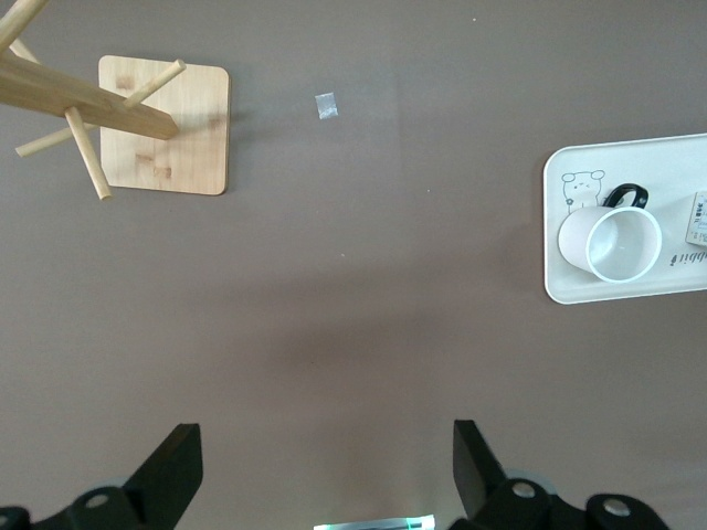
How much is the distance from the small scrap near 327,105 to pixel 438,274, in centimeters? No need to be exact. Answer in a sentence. The distance separating the small scrap near 327,105 and pixel 438,274 is roughly 27 centimeters.
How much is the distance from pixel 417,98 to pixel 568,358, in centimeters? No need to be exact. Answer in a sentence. The distance separating pixel 417,98 and pixel 568,358 is roughly 44 centimeters.
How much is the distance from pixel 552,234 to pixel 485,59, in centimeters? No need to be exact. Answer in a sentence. The distance separating pixel 552,234 and pixel 485,59 is roughly 25 centimeters.
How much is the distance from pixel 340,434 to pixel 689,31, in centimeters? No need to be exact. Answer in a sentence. The distance separating pixel 340,434 and pixel 689,31 is roughly 73 centimeters.
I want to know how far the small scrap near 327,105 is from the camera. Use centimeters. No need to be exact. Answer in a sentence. Relative to the camera, the small scrap near 327,105 sits at a depth of 55 centimeters.
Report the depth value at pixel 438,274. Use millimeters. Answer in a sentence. The z-distance from the camera to pixel 438,274 is 604 millimeters.
